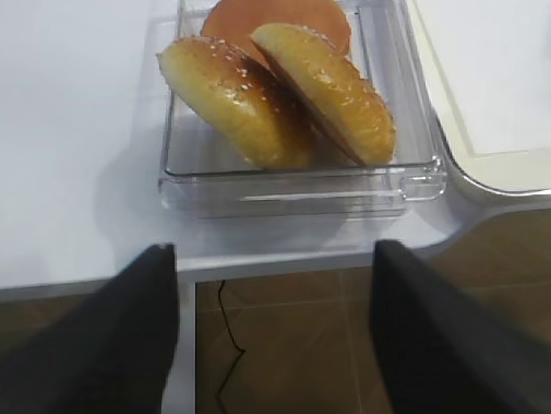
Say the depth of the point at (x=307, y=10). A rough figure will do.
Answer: Approx. 0.33 metres
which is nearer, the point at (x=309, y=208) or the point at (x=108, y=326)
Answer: The point at (x=108, y=326)
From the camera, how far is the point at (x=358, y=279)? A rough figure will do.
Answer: Approx. 1.12 metres
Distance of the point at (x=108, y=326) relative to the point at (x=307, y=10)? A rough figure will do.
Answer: Approx. 0.29 metres
